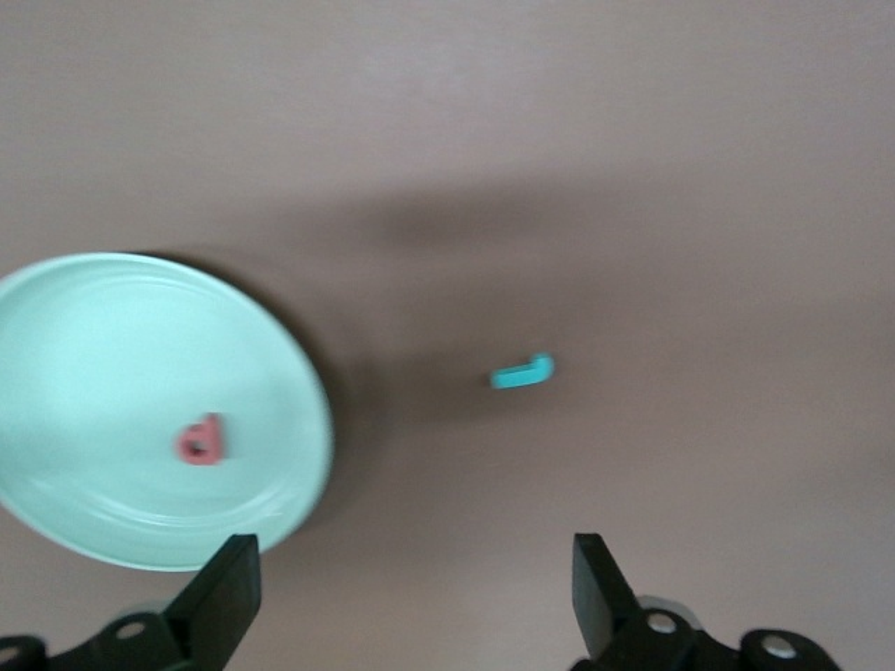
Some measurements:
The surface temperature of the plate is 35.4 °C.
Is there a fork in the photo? No, there isn't.
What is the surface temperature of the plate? 35.4 °C
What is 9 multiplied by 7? 63
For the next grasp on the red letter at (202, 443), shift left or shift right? Left.
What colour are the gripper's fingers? The gripper's fingers are black.
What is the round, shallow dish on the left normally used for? It is normally used for serving or holding food.
